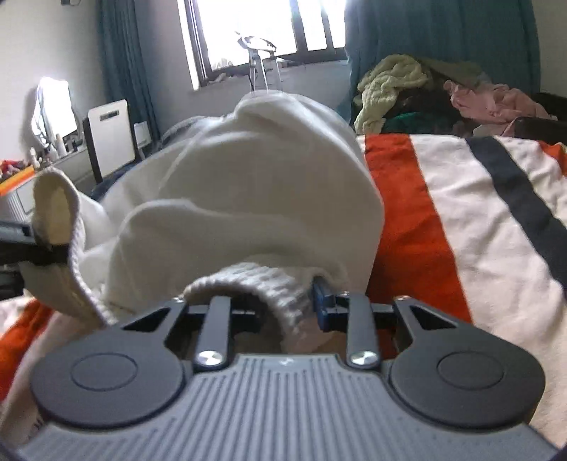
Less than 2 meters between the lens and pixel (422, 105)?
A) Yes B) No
A
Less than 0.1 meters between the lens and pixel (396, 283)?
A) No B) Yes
A
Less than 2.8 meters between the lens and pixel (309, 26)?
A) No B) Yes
B
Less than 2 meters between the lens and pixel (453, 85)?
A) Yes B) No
A
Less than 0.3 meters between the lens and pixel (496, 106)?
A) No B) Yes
A
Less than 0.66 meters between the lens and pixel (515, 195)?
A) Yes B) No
A
